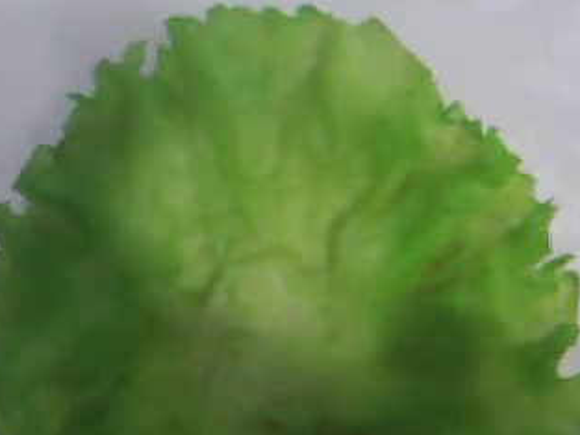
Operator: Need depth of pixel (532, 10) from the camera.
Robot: Maybe 17.4 cm.
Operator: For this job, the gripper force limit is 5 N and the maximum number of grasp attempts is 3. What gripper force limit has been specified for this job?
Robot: 5 N
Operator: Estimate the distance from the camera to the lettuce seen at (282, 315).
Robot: The depth is 16.7 cm.
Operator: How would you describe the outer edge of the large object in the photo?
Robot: Jagged and frilly
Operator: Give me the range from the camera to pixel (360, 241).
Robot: Close to 16.3 cm.
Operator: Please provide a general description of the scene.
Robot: A large, leafy green item resembling lettuce fills most of the view, with a lighter centre and darker areas towards the sides. It appears against a plain, pale grey background, and the image is somewhat blurry.
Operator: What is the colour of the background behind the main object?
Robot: Pale grey
